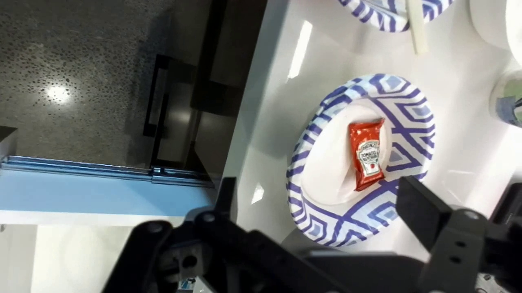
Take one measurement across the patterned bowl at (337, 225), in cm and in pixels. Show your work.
Actual span ≈ 14.3 cm
Edges: (306, 235), (410, 83)
Span in pixels = √((410 − 306)² + (235 − 83)²) = 184 px
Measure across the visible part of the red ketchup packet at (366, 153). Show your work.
Actual span ≈ 6.1 cm
Edges: (366, 123), (366, 187)
Span in pixels = 187 − 123 = 64 px
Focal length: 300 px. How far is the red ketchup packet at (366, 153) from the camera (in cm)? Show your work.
Depth = focal length × actual span / span in pixels = 300 × 6.1 / 64 = 28.6 cm
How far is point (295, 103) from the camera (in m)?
0.24
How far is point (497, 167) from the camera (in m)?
0.38
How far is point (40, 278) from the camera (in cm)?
34.8
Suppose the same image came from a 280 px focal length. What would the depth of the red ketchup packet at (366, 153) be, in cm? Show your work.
Depth = focal length × actual span / span in pixels = 280 × 6.1 / 64 = 26.7 cm
